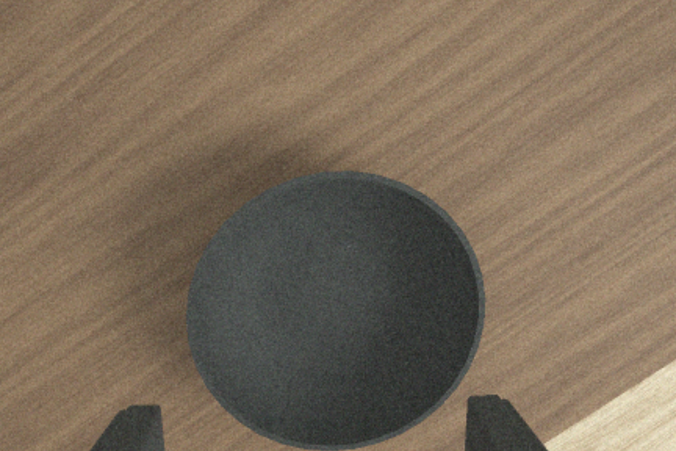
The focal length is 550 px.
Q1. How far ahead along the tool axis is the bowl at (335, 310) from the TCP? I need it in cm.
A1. 14.1 cm

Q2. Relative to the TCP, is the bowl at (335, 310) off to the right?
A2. Yes

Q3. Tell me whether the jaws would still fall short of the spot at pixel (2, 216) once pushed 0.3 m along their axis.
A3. No

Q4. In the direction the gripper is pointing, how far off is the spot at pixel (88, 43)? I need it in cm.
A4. 13.9 cm

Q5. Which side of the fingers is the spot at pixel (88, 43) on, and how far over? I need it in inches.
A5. Left: 3.9 in

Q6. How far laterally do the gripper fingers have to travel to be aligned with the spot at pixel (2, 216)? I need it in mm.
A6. Left: 145 mm

